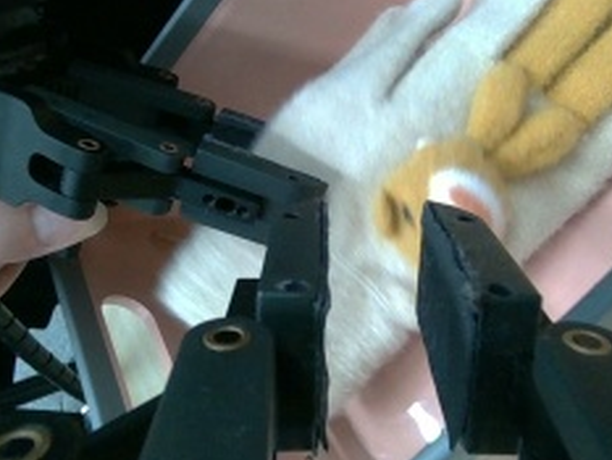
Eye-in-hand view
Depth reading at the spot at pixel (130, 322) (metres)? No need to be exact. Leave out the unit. 0.25
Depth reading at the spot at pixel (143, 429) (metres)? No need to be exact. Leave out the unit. 0.07
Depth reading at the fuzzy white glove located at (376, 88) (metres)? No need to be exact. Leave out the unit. 0.20
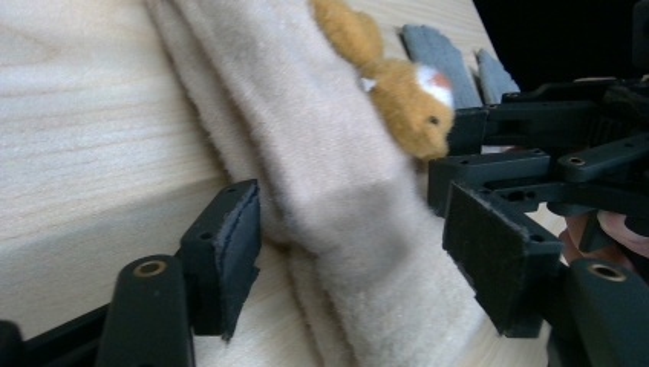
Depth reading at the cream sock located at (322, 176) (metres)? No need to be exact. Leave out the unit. 0.10
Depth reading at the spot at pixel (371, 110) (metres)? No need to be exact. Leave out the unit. 0.11
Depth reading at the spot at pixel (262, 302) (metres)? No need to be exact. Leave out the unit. 0.11
